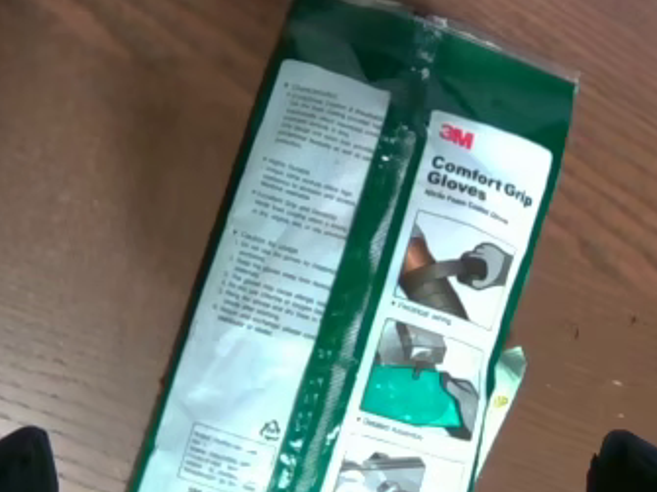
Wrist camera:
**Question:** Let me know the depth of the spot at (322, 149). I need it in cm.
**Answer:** 27.2 centimetres.

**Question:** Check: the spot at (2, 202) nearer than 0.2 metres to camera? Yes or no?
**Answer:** No.

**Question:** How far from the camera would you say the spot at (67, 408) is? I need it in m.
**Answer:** 0.257 metres.

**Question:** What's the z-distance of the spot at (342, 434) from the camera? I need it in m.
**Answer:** 0.255 metres.

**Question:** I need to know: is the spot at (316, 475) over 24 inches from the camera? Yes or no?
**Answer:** No.

